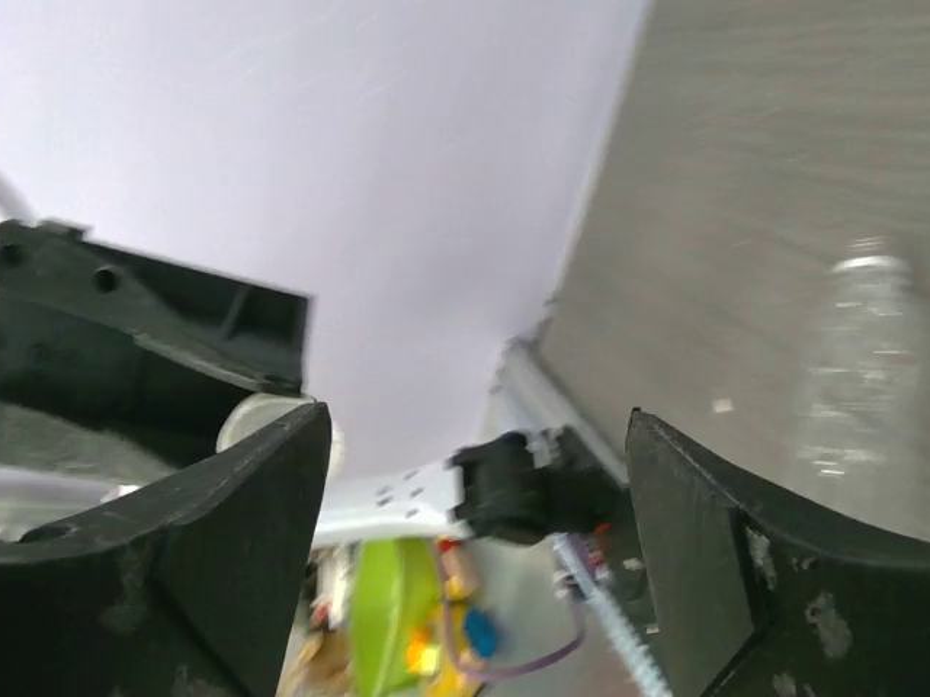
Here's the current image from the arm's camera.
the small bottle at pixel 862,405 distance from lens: 37.1 centimeters
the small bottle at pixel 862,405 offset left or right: right: 22.5 centimeters
